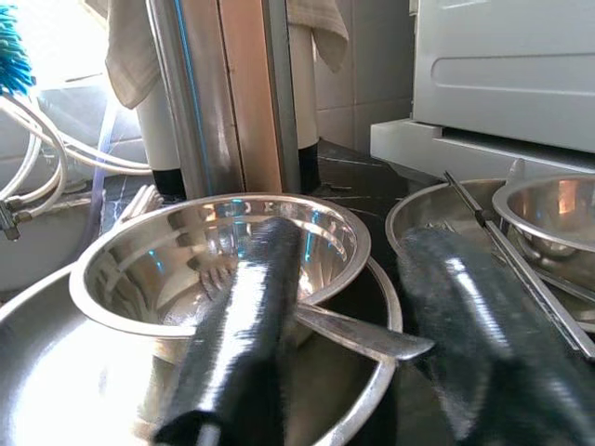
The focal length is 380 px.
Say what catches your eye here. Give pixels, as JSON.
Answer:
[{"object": "flat utensil handle", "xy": [368, 336]}]

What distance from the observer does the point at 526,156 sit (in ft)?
1.227

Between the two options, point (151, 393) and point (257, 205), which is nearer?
point (151, 393)

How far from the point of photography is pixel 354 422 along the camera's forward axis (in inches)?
4.13

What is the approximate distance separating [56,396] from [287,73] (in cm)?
27.2

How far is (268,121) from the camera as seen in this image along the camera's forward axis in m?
0.319

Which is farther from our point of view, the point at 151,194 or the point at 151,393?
the point at 151,194

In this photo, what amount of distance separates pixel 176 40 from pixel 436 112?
0.327 meters

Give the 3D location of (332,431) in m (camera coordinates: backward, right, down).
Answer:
(-0.104, 0.010, 0.060)

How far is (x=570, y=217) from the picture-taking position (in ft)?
0.779

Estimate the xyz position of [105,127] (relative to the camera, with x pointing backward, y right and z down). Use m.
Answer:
(-0.471, -0.245, -0.115)

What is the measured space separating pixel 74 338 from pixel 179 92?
0.662ft

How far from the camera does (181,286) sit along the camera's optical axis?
0.688 feet

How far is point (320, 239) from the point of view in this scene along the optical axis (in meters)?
0.213

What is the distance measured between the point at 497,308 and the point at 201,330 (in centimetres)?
5.0

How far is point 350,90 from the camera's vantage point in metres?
0.632

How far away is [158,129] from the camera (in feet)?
1.325

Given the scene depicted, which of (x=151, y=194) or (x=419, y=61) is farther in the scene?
(x=419, y=61)
